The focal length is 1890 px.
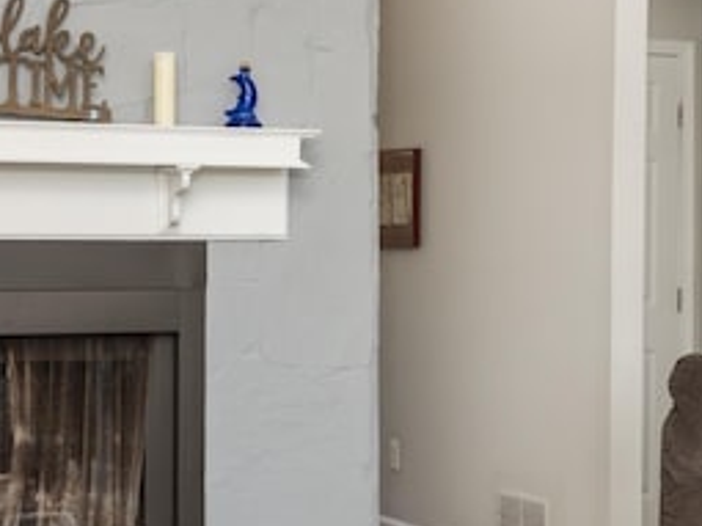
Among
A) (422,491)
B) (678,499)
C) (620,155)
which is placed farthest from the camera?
(422,491)

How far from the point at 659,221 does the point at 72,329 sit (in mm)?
3484

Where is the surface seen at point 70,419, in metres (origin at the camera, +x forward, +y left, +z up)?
(4.63, 0.69, -0.39)

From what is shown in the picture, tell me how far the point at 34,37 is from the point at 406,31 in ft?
10.0

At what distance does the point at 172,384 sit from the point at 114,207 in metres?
0.46

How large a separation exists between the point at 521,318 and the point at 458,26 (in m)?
1.15

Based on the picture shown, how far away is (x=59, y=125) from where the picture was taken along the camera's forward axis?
14.5ft

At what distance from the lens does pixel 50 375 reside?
460 centimetres

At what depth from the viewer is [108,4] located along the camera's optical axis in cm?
460

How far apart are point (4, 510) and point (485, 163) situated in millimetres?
2819

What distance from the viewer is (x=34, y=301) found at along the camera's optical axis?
4490 millimetres

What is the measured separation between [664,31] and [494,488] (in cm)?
200

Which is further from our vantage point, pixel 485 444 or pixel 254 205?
pixel 485 444

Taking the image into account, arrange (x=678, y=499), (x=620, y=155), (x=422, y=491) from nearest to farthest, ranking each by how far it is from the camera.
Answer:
(x=678, y=499)
(x=620, y=155)
(x=422, y=491)

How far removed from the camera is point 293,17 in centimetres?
480

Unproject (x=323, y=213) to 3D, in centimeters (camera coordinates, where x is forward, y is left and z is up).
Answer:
(484, 7, 13)

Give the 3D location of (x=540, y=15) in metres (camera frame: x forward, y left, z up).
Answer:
(6.54, -0.65, 0.85)

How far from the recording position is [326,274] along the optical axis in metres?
4.84

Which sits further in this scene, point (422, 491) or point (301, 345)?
point (422, 491)

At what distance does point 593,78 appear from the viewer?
6247 mm

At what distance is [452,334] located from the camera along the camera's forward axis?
23.2ft

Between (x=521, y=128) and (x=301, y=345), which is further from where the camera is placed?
(x=521, y=128)

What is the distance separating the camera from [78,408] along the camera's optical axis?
4.64 meters
